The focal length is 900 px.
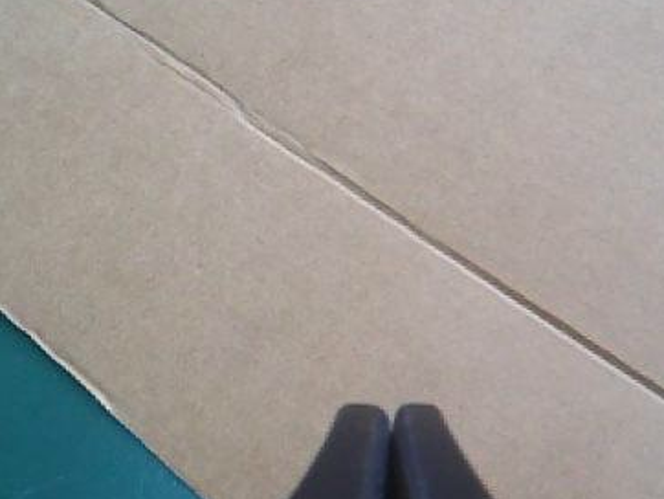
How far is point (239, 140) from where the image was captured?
0.315m

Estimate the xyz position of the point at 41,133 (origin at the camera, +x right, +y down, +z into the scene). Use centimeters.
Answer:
(-10.5, -4.2, 33.4)

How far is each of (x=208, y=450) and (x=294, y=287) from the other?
5.6 centimetres

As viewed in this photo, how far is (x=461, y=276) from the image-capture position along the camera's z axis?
0.279 meters

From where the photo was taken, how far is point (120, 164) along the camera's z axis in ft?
1.055

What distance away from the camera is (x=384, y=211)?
29.4 cm

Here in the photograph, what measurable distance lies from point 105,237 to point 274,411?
3.46 inches

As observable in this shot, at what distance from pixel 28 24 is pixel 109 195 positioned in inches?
3.34

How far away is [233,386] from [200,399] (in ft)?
0.036

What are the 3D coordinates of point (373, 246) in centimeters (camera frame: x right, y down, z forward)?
(1.3, -0.1, 29.0)

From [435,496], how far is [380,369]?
0.181 m

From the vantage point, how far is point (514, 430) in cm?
25.6

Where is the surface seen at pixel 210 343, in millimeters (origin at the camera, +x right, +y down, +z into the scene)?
(-38, 30, 289)

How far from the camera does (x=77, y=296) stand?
30.8cm

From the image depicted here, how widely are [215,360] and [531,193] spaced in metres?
0.112

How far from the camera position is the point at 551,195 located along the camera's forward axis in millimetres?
283

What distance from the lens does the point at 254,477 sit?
26.8 centimetres

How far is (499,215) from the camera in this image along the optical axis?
0.931 ft
